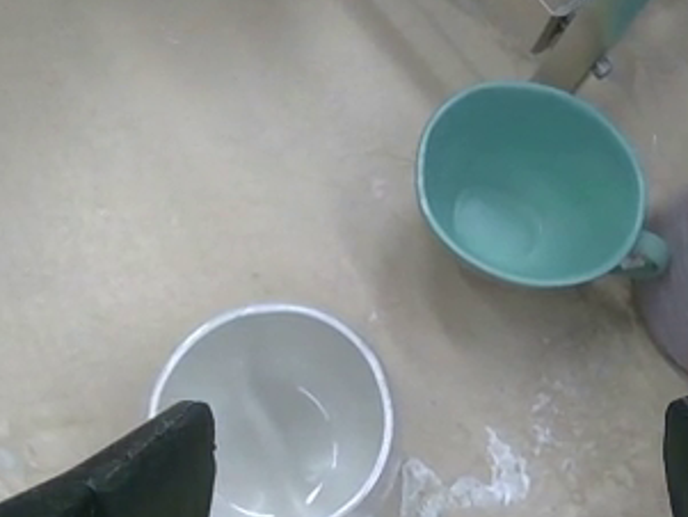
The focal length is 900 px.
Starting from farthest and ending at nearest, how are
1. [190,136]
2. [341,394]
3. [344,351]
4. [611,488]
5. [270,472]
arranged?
[190,136] → [611,488] → [270,472] → [341,394] → [344,351]

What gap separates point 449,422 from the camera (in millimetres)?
382

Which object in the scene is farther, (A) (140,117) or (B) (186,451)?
(A) (140,117)

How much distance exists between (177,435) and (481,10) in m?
0.360

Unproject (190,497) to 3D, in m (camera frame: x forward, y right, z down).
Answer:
(0.136, -0.023, 0.036)

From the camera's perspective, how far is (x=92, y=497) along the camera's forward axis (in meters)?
0.103

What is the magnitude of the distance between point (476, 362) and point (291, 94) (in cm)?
14.8

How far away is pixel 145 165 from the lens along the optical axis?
403mm

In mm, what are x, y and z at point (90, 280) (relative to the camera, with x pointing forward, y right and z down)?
(385, -104, 10)

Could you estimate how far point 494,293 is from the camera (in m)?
0.402

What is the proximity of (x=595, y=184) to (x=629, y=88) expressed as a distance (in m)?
0.091

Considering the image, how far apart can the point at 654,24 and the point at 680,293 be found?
0.534 feet

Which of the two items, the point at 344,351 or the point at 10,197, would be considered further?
the point at 10,197

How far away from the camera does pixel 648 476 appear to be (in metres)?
0.383

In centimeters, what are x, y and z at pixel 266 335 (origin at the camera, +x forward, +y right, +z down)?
(31.6, -2.6, 2.7)

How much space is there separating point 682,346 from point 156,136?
250mm

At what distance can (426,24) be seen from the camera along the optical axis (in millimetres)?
440

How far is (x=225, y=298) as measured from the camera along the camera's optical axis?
38.9 cm

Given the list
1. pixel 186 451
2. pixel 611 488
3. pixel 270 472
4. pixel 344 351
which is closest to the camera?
pixel 186 451

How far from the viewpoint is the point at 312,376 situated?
1.118 ft

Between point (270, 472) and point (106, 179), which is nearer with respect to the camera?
point (270, 472)

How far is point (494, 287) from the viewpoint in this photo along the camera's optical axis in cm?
40.3

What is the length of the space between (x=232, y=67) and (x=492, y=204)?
13.3 centimetres
